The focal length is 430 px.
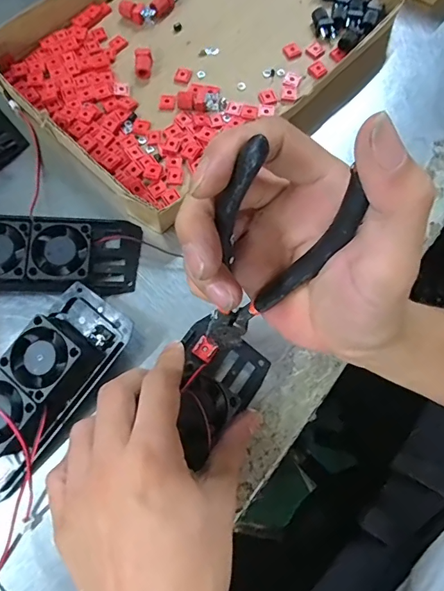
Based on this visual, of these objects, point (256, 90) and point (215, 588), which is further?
point (256, 90)

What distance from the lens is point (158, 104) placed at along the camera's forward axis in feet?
1.172

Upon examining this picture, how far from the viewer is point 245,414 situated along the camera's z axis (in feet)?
0.870

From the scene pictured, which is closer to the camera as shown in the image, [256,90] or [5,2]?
[256,90]

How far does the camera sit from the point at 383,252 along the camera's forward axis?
155 mm

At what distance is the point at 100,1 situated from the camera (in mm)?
390

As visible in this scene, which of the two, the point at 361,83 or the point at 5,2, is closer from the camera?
the point at 361,83

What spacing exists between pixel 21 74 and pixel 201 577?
0.394 metres

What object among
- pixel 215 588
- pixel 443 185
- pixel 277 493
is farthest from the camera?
pixel 277 493

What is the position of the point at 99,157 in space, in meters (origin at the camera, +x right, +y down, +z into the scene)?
(-0.098, -0.111, 0.337)

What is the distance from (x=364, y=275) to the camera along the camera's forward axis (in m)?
0.163

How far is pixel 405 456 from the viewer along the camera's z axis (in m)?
0.506

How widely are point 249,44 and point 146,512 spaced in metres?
0.379

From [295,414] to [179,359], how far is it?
0.092m

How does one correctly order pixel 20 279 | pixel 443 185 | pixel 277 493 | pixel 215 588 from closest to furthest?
pixel 215 588
pixel 20 279
pixel 443 185
pixel 277 493

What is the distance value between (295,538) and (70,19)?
0.587 m

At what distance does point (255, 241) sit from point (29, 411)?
16.9 cm

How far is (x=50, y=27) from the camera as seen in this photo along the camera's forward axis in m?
0.376

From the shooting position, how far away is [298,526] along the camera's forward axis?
50.9 cm

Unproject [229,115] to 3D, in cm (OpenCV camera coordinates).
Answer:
(0.6, -15.1, 35.1)

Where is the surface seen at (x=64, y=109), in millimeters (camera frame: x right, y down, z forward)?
(-132, -156, 349)

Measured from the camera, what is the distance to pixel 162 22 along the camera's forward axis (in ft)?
1.264

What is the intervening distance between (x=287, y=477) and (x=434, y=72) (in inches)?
27.82
